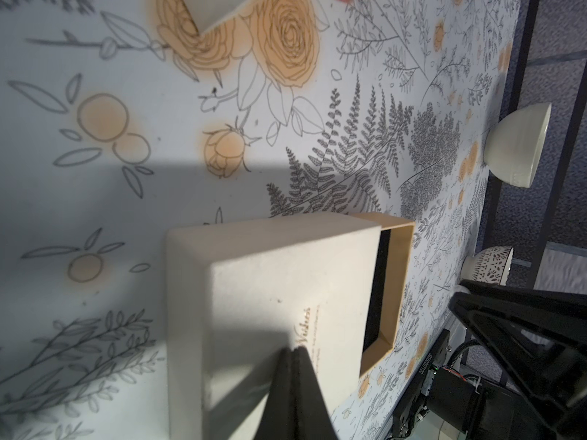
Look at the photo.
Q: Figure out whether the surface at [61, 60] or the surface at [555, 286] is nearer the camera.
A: surface at [61, 60]
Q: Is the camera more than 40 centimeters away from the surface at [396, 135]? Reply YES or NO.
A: NO
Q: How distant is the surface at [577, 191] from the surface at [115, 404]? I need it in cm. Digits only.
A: 67.7
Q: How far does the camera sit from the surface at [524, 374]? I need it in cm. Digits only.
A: 15.9
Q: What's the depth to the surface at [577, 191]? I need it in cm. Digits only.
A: 44.5
